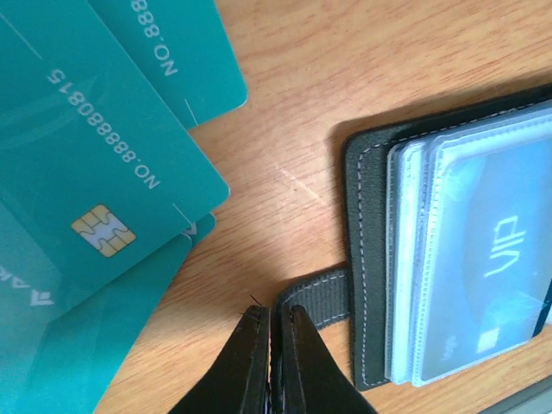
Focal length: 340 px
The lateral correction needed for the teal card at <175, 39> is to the left.
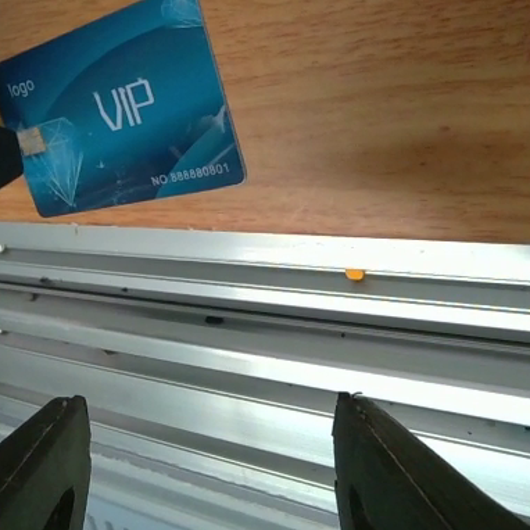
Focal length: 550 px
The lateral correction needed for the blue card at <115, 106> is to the left.
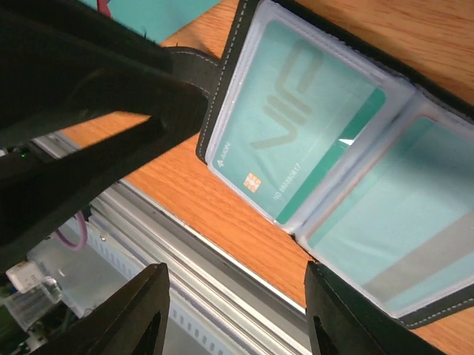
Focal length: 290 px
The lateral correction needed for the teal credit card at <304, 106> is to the right.
